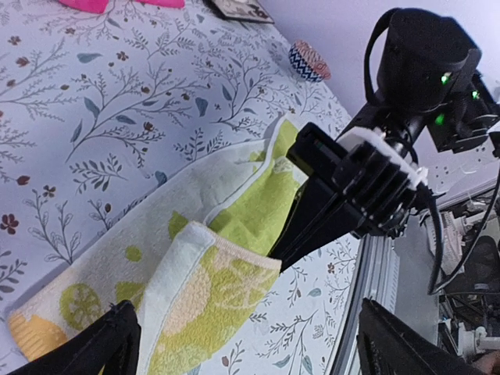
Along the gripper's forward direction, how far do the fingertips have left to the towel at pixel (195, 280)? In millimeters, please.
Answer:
50 millimeters
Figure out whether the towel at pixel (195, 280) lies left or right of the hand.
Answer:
Left
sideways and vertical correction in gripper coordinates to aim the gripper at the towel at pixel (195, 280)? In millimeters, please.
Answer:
Left by 32 millimeters, down by 32 millimeters
